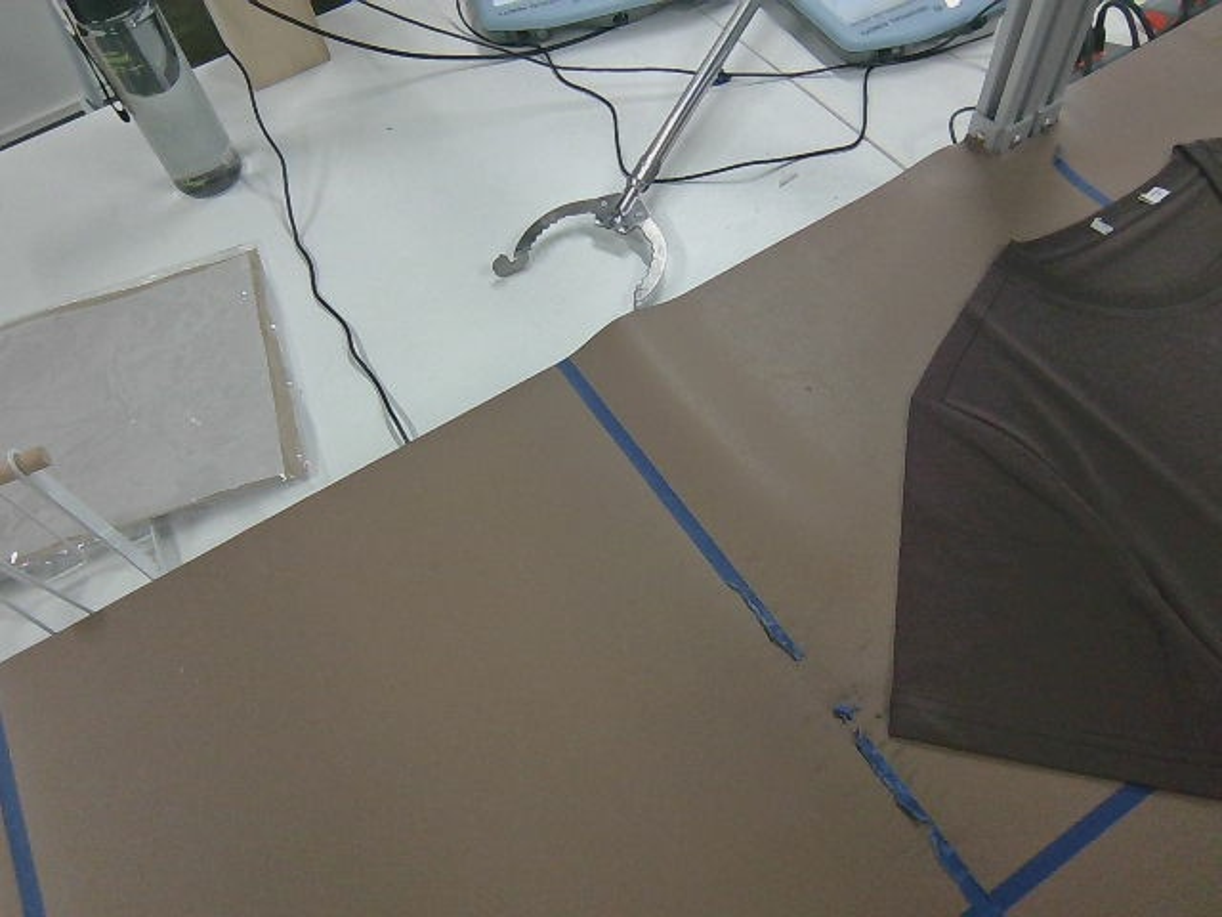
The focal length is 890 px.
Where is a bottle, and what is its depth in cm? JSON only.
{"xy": [128, 42], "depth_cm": 74.1}
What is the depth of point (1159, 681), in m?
0.464
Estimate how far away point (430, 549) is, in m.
0.542
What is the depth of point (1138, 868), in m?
0.420
